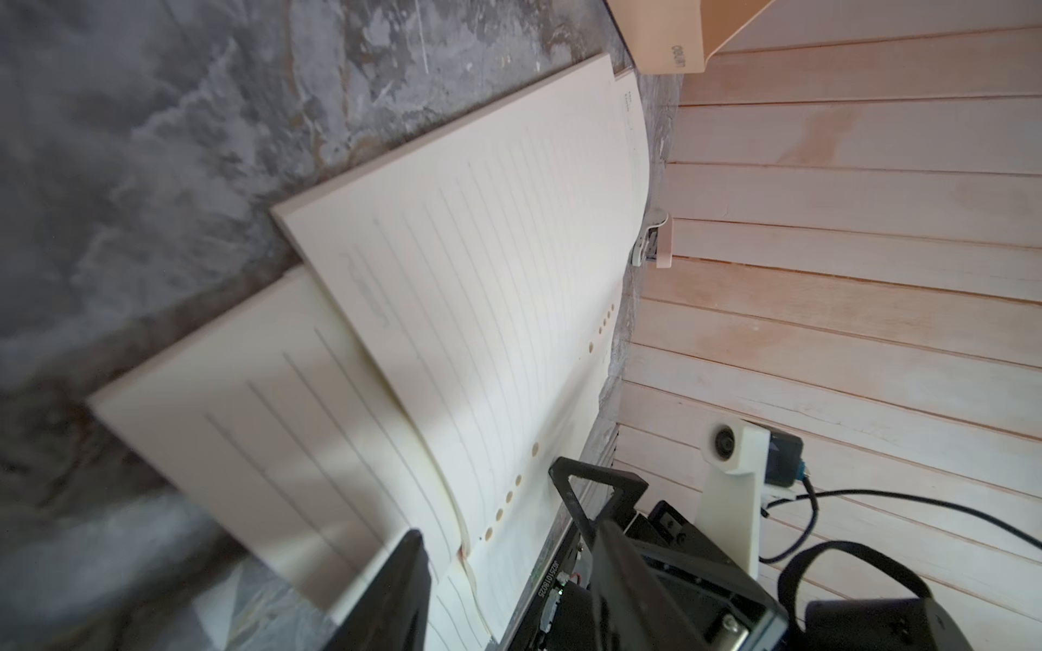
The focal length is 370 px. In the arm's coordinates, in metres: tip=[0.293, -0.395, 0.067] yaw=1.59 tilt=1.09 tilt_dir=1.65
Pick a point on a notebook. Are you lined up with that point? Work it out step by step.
Notebook: at (377, 405)
Spot straight below the gripper: (401, 484)
Gap right in the picture ≈ -0.001 m
Gap up in the picture ≈ 0.027 m
Picture right, in the arm's axes = (cos(yaw), sin(yaw)) = (cos(1.59), sin(1.59)) = (-0.019, 1.000)
Picture up, in the arm's axes = (-sin(yaw), cos(yaw)) = (-1.000, -0.019)
Move = gap right × picture right + gap up × picture up = -0.001 × (-0.019, 1.000) + 0.027 × (-1.000, -0.019) = (-0.027, -0.002) m
New position = tip + move = (0.293, -0.395) + (-0.027, -0.002) = (0.266, -0.397) m
Length of the move = √((-0.027)² + (-0.002)²) = 0.027 m
Lined up (within 0.02 m)? 0.027 ≥ 0.02, so no
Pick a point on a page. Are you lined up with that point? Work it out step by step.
Page: at (265, 416)
Spot straight below the gripper: (401, 484)
Gap right in the picture ≈ -0.026 m
Gap up in the picture ≈ 0.039 m
Picture right, in the arm's axes = (cos(yaw), sin(yaw)) = (cos(1.59), sin(1.59)) = (-0.019, 1.000)
Picture up, in the arm's axes = (-sin(yaw), cos(yaw)) = (-1.000, -0.019)
Move = gap right × picture right + gap up × picture up = -0.026 × (-0.019, 1.000) + 0.039 × (-1.000, -0.019) = (-0.039, -0.027) m
New position = tip + move = (0.293, -0.395) + (-0.039, -0.027) = (0.254, -0.422) m
Length of the move = √((-0.039)² + (-0.027)²) = 0.047 m
Lined up (within 0.02 m)? 0.047 ≥ 0.02, so no
